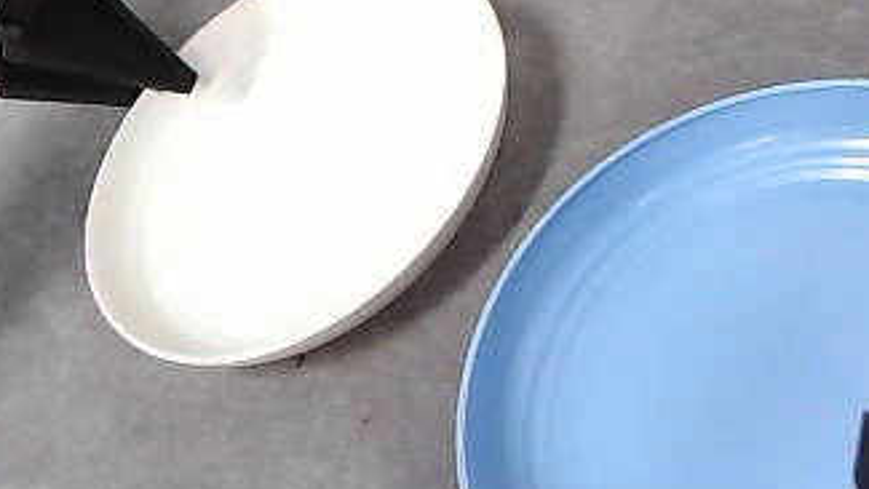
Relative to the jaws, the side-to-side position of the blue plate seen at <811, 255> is 11.9 centimeters to the right.
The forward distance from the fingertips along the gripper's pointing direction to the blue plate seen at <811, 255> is 22.4 centimeters.
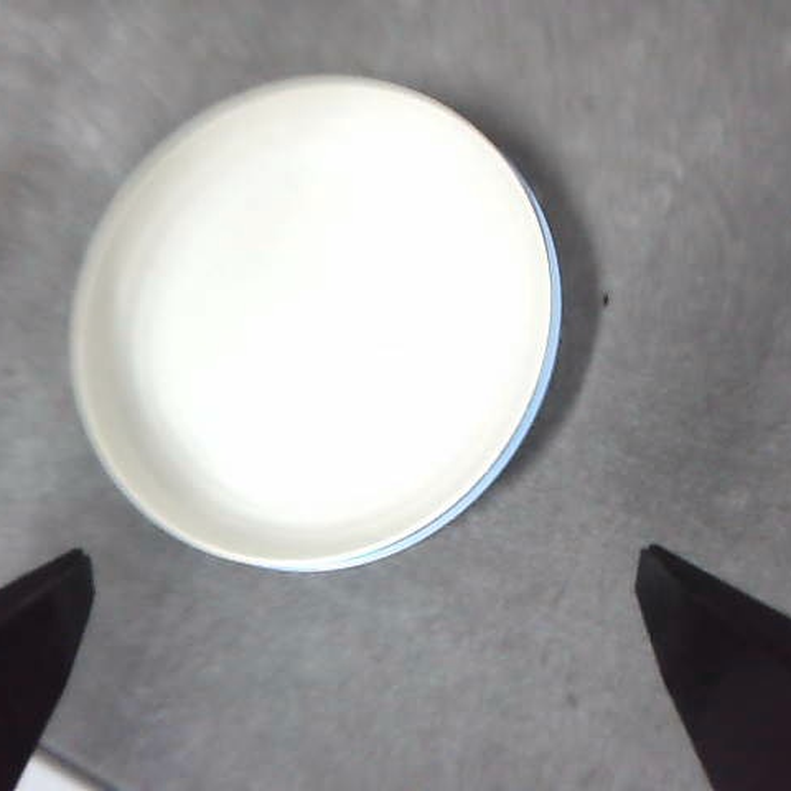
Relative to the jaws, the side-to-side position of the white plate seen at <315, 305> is 2.2 centimeters to the left.
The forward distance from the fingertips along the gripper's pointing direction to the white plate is 21.4 centimeters.
